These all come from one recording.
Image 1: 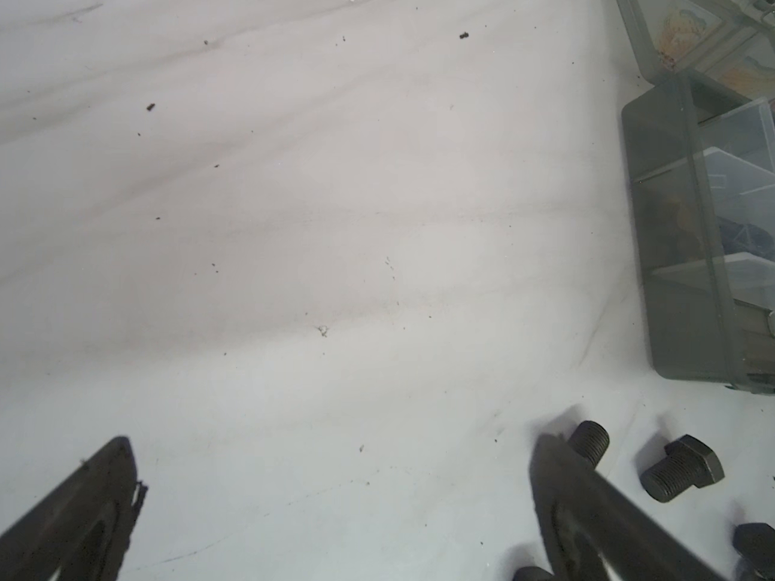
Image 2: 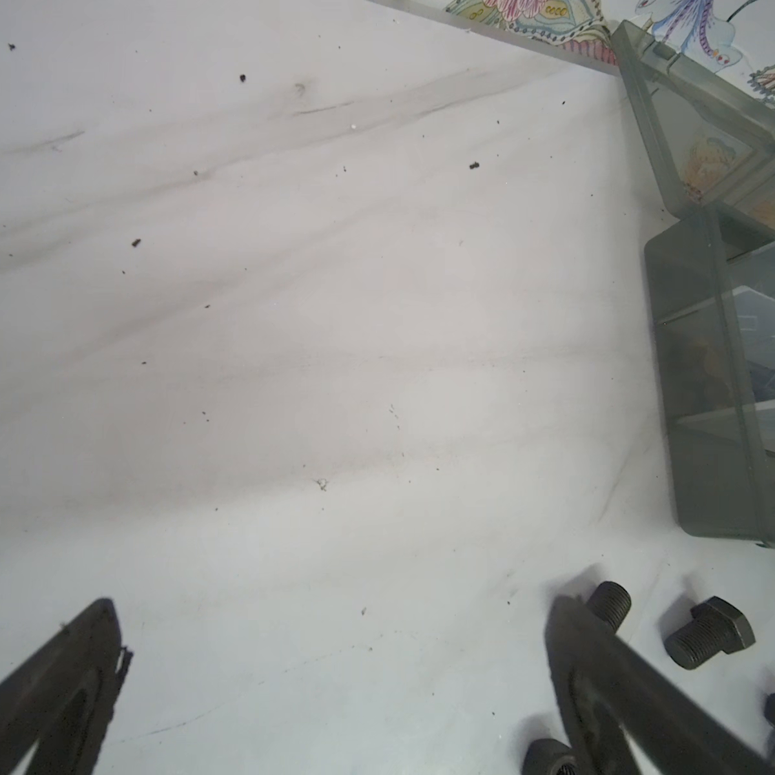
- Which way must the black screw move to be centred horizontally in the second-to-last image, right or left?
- left
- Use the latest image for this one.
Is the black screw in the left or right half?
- right
